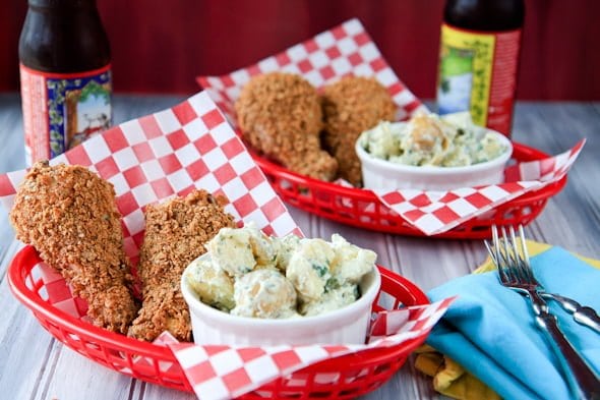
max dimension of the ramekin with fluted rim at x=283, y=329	8.8 cm
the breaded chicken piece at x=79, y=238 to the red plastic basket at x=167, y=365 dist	10.9 cm
